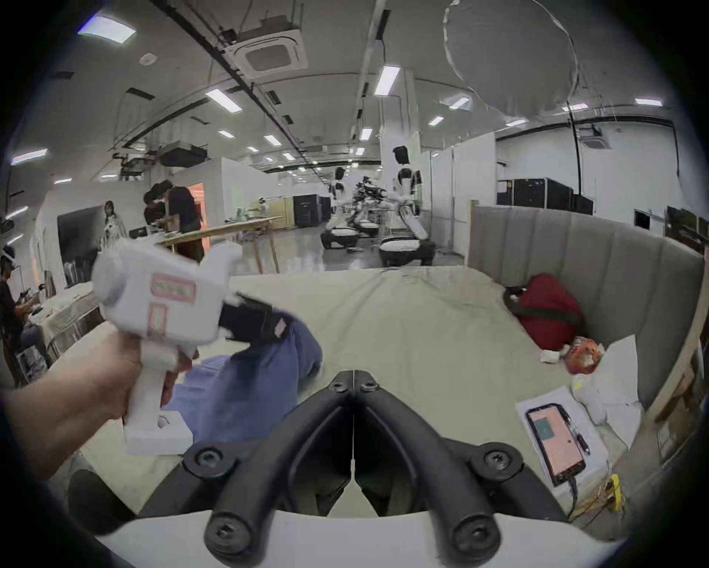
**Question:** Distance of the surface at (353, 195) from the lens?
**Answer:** 3.895m.

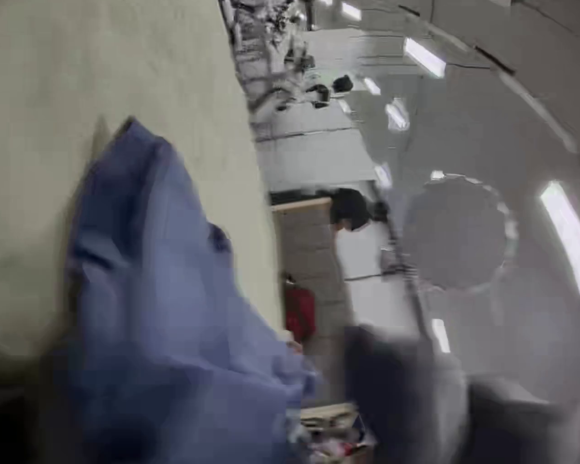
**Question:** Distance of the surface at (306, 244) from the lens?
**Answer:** 1.453m.

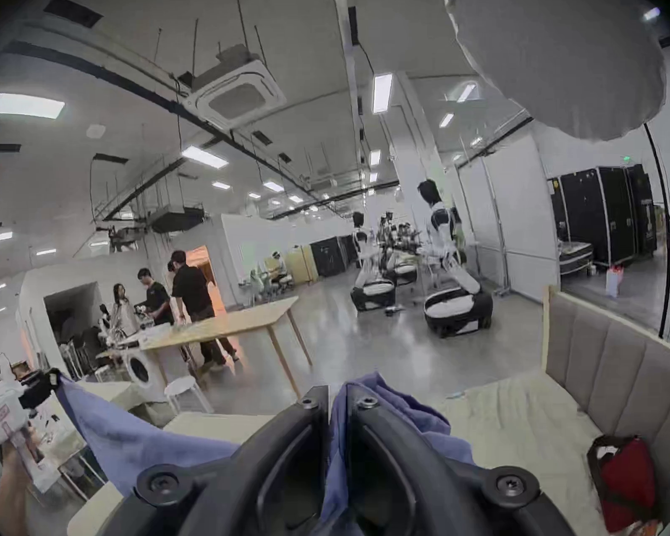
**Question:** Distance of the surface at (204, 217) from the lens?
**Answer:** 6.835m.

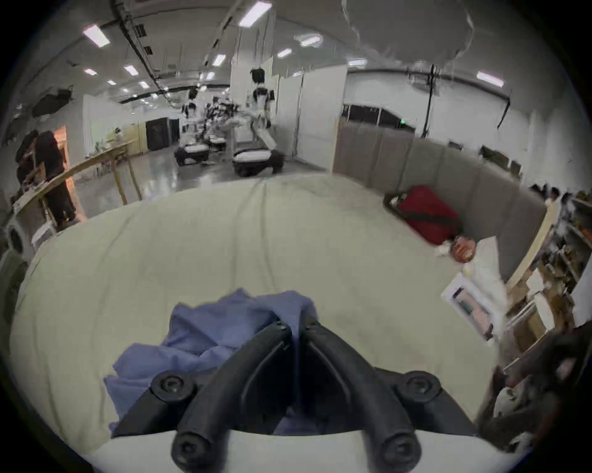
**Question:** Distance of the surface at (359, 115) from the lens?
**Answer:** 3.288m.

